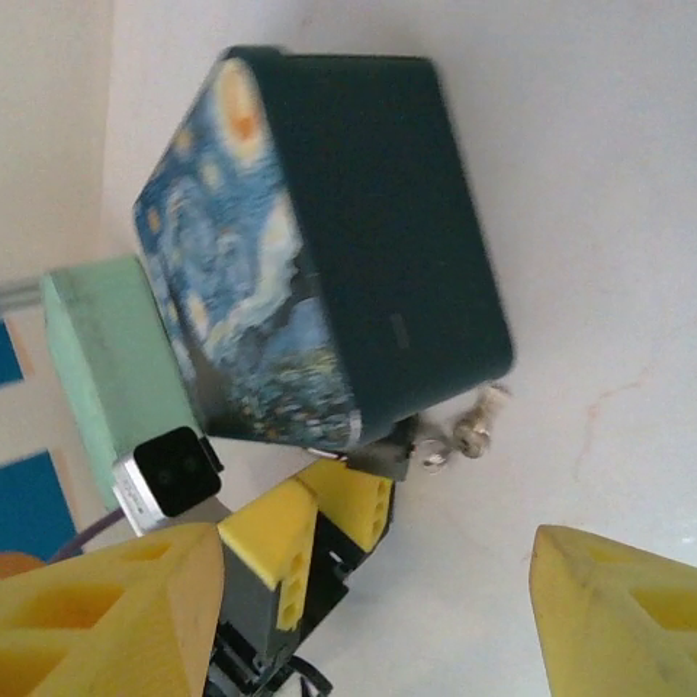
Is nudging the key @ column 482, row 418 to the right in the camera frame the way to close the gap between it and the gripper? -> No
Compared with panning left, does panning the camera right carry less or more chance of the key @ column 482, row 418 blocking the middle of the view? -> More
